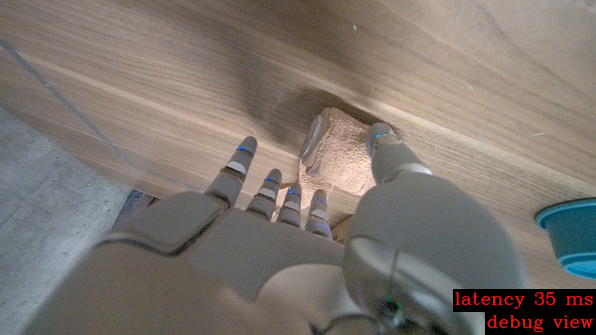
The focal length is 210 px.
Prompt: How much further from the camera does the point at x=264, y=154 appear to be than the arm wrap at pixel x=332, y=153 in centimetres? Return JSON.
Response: {"estimate_cm": 11.9}

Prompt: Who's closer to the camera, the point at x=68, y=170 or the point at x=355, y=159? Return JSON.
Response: {"estimate": "point at x=355, y=159"}

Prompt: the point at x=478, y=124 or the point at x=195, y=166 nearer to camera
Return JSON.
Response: {"estimate": "point at x=478, y=124"}

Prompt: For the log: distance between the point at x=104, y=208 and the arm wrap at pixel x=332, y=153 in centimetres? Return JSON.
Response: {"estimate_cm": 89.9}

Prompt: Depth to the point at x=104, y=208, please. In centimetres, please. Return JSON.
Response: {"estimate_cm": 70.6}

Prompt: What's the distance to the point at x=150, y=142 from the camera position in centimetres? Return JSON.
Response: {"estimate_cm": 34.1}

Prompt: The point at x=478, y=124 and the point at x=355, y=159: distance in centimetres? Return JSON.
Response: {"estimate_cm": 9.3}

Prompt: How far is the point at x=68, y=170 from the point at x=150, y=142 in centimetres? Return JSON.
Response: {"estimate_cm": 43.4}

